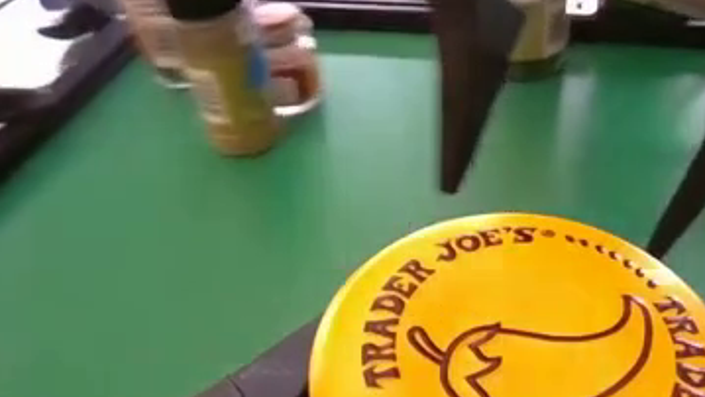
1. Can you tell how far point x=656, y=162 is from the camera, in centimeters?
Close to 32.8 cm.
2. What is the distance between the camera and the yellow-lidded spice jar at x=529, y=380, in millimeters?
The camera is 65 mm from the yellow-lidded spice jar at x=529, y=380.
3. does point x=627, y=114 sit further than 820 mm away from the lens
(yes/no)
No.
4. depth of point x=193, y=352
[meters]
Its depth is about 0.282 m.
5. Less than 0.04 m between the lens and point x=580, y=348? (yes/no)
No.
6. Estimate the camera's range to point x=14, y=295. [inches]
12.7 in.
